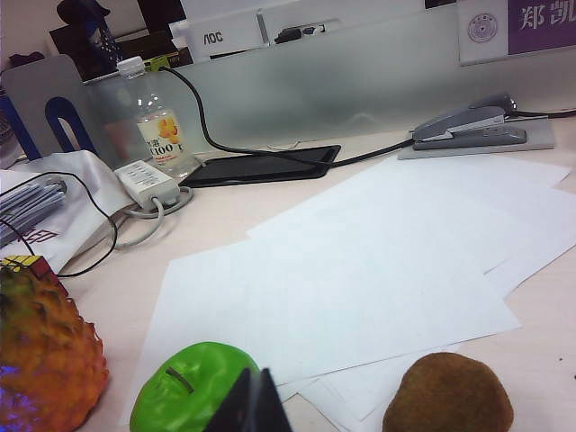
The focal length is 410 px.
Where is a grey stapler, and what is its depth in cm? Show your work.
Position in the image: (474, 125)
Opposite edges: (467, 105), (470, 147)
Size in pixels = sqrt((470 - 467)^2 + (147 - 105)^2) = 42 px
Actual size ≈ 5.3 cm
Distance from the camera = focal length * actual size / size in pixels = 410 * 5.3 / 42 = 51.7 cm
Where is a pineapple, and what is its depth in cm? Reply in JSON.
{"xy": [52, 362], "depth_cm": 27.6}
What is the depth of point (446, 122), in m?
0.538
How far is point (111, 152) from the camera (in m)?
0.873
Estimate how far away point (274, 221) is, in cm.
50.5
